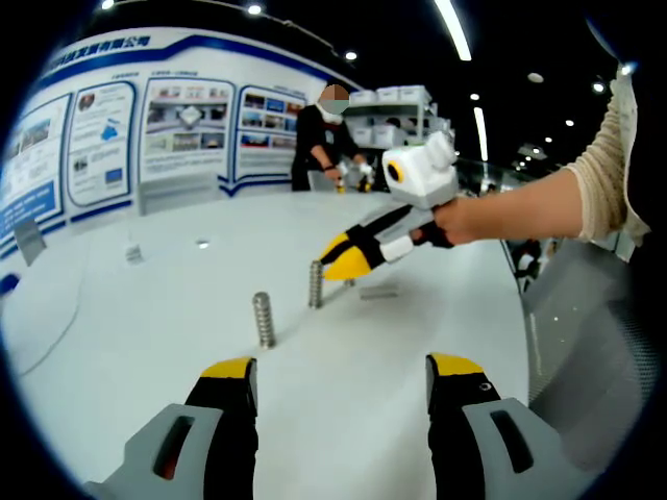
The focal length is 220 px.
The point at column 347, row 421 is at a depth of 12.6 centimetres.
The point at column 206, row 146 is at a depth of 163.4 centimetres.
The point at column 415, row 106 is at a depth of 188.0 centimetres.
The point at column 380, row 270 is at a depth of 36.8 centimetres.
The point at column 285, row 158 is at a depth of 239.4 centimetres.
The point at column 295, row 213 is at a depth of 74.0 centimetres.
